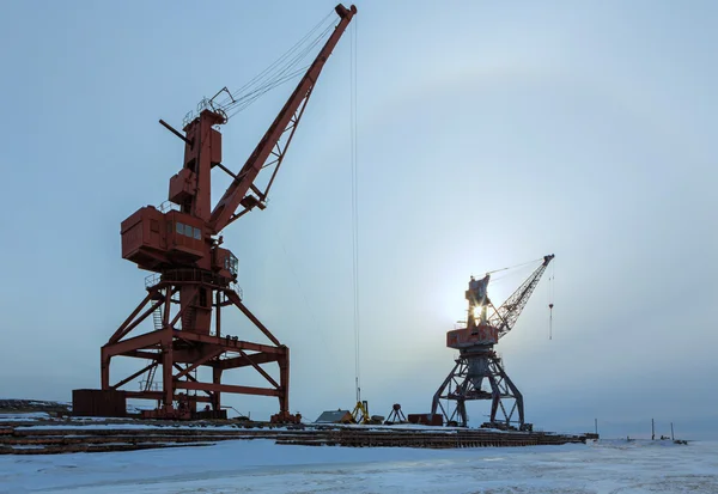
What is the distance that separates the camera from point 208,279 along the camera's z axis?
43469 millimetres

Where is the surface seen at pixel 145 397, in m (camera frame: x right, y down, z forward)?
(-14.12, 9.97, 37.50)

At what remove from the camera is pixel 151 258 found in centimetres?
4112

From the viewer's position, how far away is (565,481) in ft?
63.7

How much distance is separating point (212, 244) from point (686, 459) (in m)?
37.8

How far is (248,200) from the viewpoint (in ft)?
163

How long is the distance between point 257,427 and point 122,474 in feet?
39.7

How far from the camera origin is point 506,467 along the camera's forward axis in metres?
26.8

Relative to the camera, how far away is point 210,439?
25.6 meters

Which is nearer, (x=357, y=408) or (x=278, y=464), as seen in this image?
(x=278, y=464)

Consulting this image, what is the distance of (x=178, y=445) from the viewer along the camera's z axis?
23938mm

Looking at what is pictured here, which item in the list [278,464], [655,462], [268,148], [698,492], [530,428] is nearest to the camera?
[698,492]

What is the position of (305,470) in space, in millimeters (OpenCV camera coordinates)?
(-2001, 8408, 21312)

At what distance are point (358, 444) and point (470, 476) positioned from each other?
14065mm

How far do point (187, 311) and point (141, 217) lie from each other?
25.7 feet

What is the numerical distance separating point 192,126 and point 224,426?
91.4 ft

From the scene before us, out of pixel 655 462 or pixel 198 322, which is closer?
pixel 655 462

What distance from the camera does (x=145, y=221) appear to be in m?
39.1

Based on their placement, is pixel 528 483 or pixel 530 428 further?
pixel 530 428

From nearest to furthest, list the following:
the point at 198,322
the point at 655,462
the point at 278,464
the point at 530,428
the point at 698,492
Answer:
the point at 698,492
the point at 278,464
the point at 655,462
the point at 198,322
the point at 530,428

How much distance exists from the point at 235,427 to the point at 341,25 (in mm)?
45670

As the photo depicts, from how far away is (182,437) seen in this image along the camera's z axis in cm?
2467

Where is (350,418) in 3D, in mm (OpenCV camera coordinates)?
(-828, 15791, 52344)
